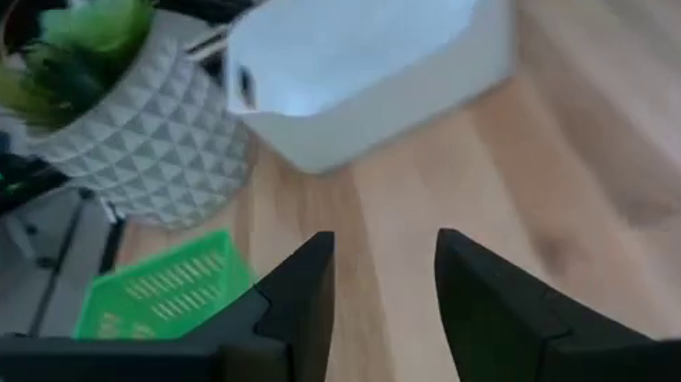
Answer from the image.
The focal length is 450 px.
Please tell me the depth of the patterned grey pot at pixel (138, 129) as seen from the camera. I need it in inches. About 12.9 inches from the camera.
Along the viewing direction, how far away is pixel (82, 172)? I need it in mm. Maybe 343 millimetres.
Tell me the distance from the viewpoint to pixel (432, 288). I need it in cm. I'd estimate 25.5 centimetres.
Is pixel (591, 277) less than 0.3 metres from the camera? Yes
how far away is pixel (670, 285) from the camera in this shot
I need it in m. Close to 0.200 metres.
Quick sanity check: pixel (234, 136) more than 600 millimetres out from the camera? No
